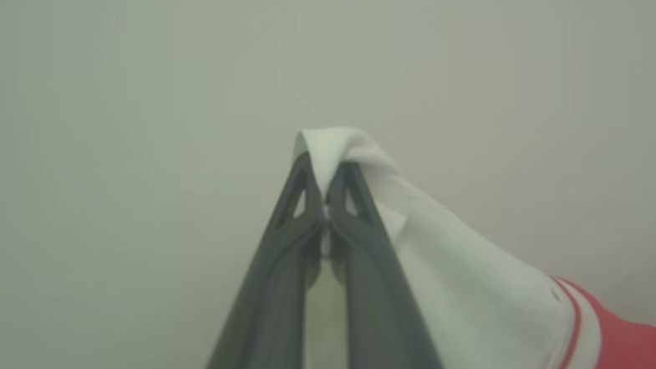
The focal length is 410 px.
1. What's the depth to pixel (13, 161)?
0.260 m
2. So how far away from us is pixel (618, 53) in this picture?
0.311 m
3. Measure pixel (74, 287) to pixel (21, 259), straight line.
0.038 m
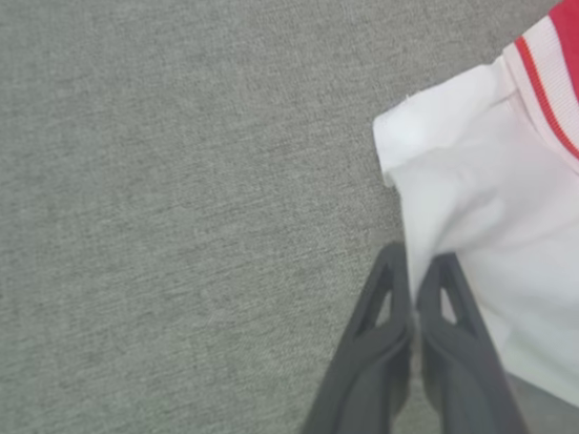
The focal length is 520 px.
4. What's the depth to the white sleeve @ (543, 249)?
0.131 m
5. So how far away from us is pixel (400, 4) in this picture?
0.206 m
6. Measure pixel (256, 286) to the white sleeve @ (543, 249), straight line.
0.090 m
